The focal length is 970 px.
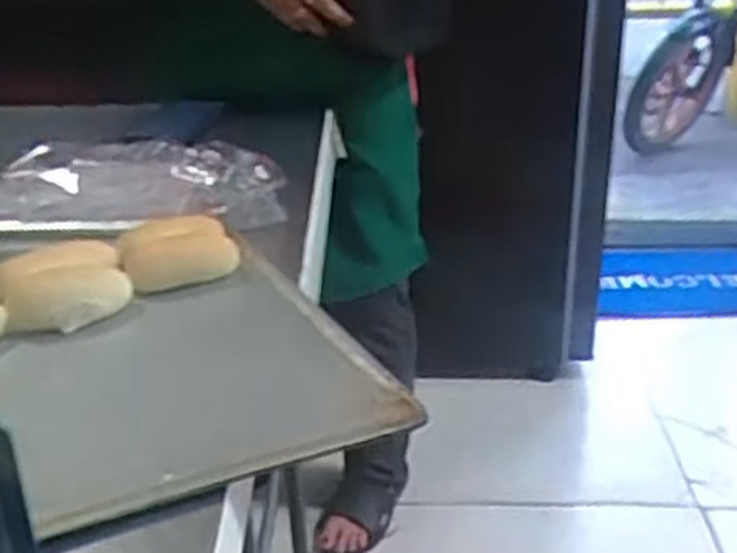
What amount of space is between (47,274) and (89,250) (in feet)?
0.131

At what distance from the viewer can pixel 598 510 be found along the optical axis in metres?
1.568

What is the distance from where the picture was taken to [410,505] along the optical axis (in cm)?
153.9

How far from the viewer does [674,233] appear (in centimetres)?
242.6

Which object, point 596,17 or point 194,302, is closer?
point 194,302

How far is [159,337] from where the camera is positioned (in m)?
0.674

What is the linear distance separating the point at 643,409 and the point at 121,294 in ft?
4.285

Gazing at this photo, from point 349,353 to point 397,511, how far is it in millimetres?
962

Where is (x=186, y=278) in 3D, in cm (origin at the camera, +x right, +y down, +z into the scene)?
(-13.2, 0.2, 70.4)

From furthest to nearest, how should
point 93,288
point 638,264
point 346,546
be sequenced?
1. point 638,264
2. point 346,546
3. point 93,288

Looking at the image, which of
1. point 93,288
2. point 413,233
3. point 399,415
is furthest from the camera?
point 413,233

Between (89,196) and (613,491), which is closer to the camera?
(89,196)

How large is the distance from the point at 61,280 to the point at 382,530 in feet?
3.166

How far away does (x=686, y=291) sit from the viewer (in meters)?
2.170

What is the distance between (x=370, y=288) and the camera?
1227 mm

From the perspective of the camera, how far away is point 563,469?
1618 millimetres

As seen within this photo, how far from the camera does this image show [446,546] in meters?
1.541

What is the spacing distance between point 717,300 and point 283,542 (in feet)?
3.899

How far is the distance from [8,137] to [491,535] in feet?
3.078

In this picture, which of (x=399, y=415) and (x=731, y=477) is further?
(x=731, y=477)

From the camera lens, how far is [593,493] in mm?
1587

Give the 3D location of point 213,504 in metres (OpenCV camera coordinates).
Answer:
(-0.080, 0.117, 0.500)

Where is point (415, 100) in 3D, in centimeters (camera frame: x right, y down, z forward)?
(5.9, -22.5, 124.6)
